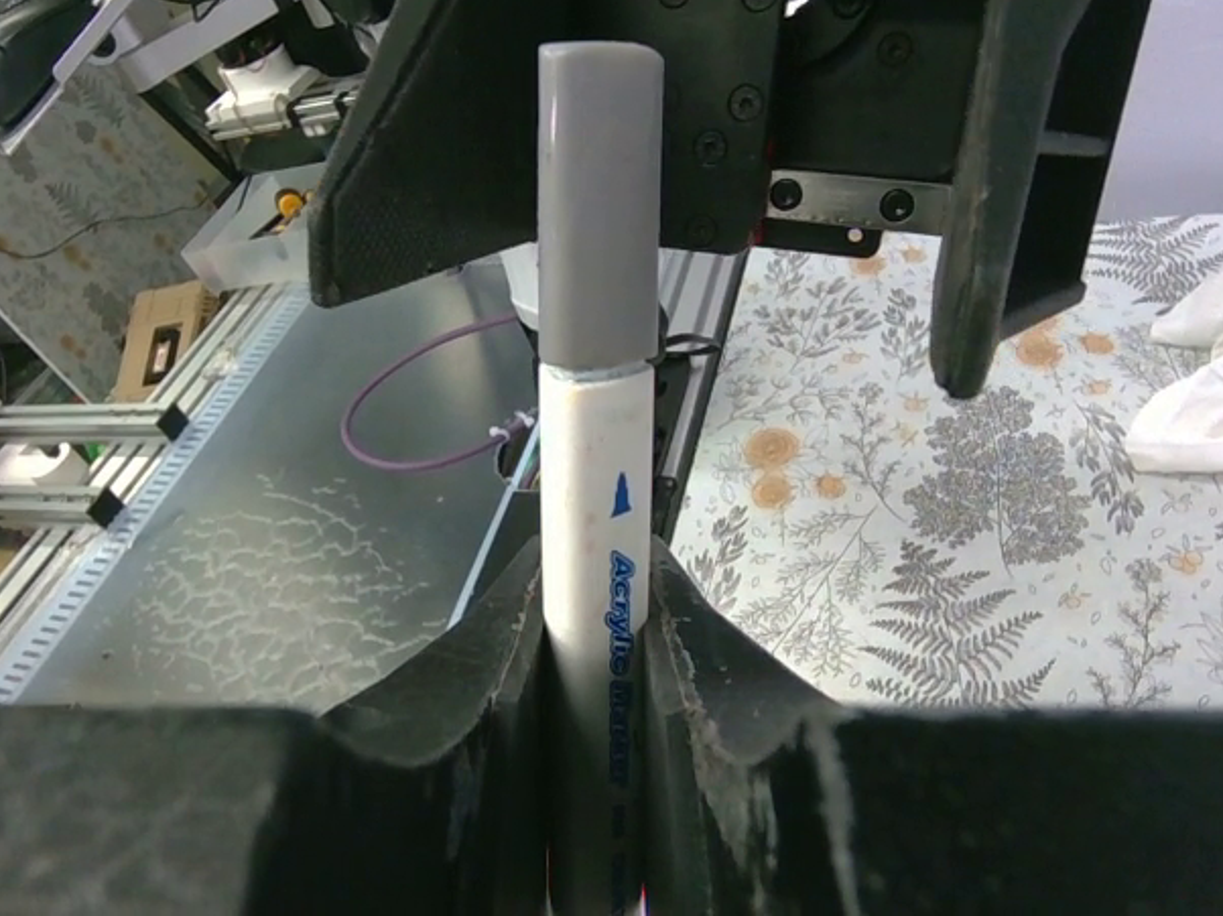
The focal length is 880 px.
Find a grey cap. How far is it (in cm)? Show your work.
Location: (602, 78)
Edges: (600, 43), (600, 368)
Apparent span = 368 - 43 = 325 px
True span: about 3.0 cm
Distance from the camera = focal length * true span / apparent span = 880 * 3.0 / 325 = 8.1 cm
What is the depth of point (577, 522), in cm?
9.4
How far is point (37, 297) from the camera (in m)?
2.085
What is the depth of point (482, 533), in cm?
64.3
